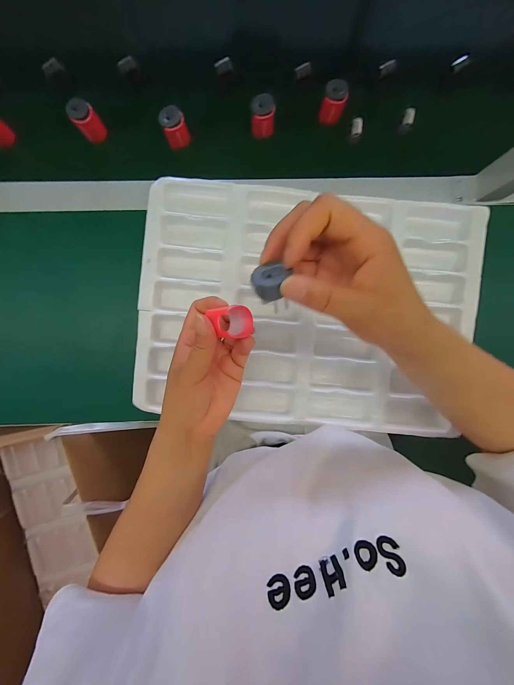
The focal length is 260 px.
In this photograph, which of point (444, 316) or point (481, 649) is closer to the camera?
point (481, 649)

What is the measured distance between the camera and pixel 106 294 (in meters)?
0.665

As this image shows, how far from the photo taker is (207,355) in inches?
9.11

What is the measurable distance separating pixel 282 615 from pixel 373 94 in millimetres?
589

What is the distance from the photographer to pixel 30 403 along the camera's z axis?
61.2cm

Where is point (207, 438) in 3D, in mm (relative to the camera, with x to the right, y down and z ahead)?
(-49, 96, 263)

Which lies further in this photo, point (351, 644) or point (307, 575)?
point (307, 575)

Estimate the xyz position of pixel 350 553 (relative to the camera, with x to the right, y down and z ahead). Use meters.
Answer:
(0.060, 0.136, 0.170)

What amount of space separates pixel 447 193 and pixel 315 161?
0.743 feet

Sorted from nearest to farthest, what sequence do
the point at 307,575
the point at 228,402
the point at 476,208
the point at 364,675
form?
1. the point at 364,675
2. the point at 307,575
3. the point at 228,402
4. the point at 476,208

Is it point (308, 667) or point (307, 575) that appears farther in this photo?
point (307, 575)

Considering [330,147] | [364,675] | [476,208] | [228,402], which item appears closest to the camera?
[364,675]

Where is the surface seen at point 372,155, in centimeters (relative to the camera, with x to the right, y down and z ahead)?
(18.6, -30.0, 42.3)

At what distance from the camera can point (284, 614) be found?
0.492 feet

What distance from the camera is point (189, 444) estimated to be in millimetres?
250

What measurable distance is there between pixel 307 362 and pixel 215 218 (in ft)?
0.766

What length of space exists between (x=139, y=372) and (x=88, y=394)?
39.6 cm

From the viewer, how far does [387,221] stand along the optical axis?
363mm

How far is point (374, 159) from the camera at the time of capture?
1.393 ft

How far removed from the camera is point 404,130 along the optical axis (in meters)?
0.392

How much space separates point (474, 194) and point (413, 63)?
0.198 m

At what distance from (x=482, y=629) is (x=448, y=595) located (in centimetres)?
1.7

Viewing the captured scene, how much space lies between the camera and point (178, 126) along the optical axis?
0.348m
